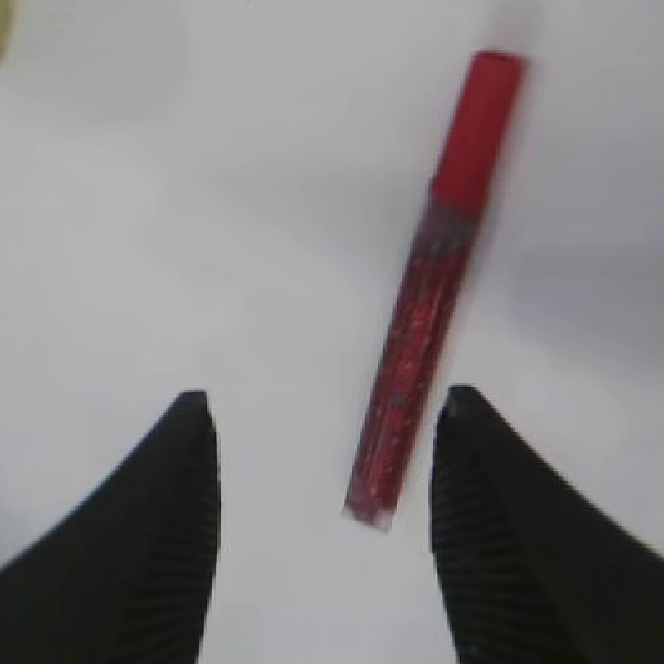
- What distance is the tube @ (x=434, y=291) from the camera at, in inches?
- Approximately 7.5 inches.
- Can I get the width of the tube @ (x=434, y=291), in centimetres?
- I'd say 1.4 centimetres.
